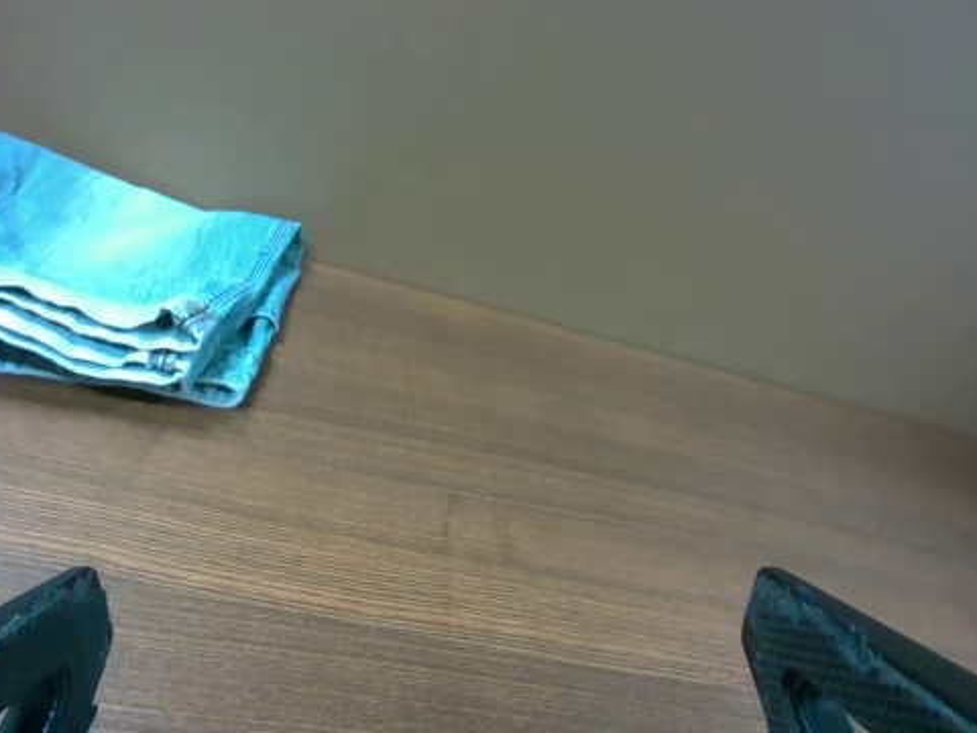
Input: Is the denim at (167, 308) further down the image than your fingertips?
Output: no
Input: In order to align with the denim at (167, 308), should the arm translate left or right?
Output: left
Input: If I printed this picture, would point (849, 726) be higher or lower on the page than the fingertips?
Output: lower
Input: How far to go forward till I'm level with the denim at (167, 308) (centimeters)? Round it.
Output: 26
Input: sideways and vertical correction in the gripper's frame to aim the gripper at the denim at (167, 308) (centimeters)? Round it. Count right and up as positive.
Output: (-14, -6)
